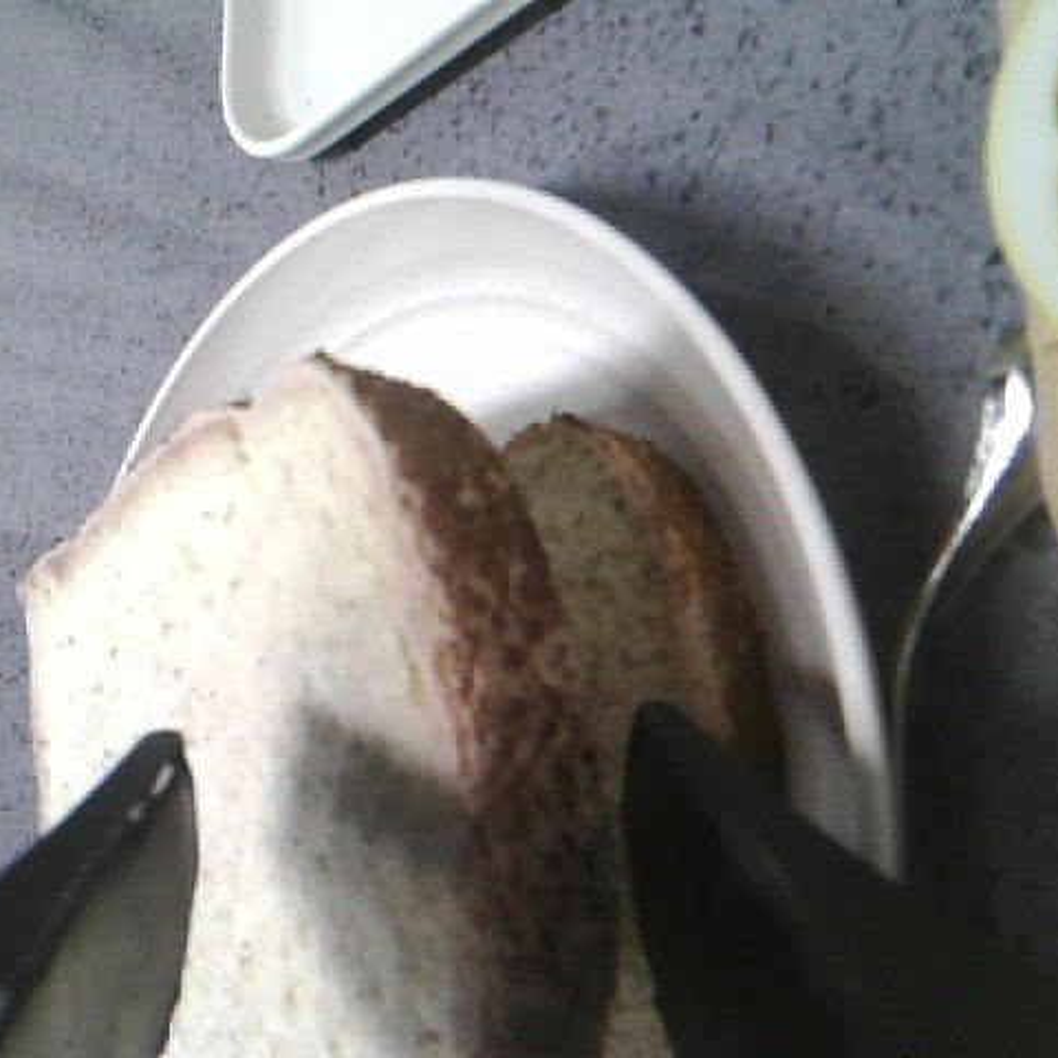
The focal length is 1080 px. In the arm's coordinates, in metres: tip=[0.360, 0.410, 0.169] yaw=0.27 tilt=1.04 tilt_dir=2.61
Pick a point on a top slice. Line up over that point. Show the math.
Top slice: at (274, 664)
Going straight down, the gripper lands at: (423, 801)
Error right in the image ~ -0.017 m
Error up in the image ~ 0.016 m
Image right, in the arm's axes = (cos(yaw), sin(yaw)) = (cos(0.27), sin(0.27)) = (0.964, 0.267)
Image up, in the arm's axes = (-sin(yaw), cos(yaw)) = (-0.267, 0.964)
Move = error right * image right + error up * image up = -0.017 * (0.964, 0.267) + 0.016 * (-0.267, 0.964) = (-0.021, 0.011) m
Goal = tip + move = (0.360, 0.410) + (-0.021, 0.011) = (0.339, 0.421) m
Length of the move = sqrt((-0.021)**2 + 0.011**2) = 0.024 m
Lined up before moving (within 0.02 m)? 0.024 >= 0.02, so no
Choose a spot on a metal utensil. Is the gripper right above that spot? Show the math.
Metal utensil: at (977, 488)
Going straight down, the gripper lands at: (423, 801)
Error right in the image ~ 0.045 m
Error up in the image ~ 0.031 m
Image right, in the arm's axes = (cos(yaw), sin(yaw)) = (cos(0.27), sin(0.27)) = (0.964, 0.267)
Image up, in the arm's axes = (-sin(yaw), cos(yaw)) = (-0.267, 0.964)
Move = error right * image right + error up * image up = 0.045 * (0.964, 0.267) + 0.031 * (-0.267, 0.964) = (0.035, 0.042) m
Goal = tip + move = (0.360, 0.410) + (0.035, 0.042) = (0.395, 0.452) m
Length of the move = sqrt(0.035**2 + 0.042**2) = 0.055 m
Lined up (within 0.02 m)? 0.055 >= 0.02, so no
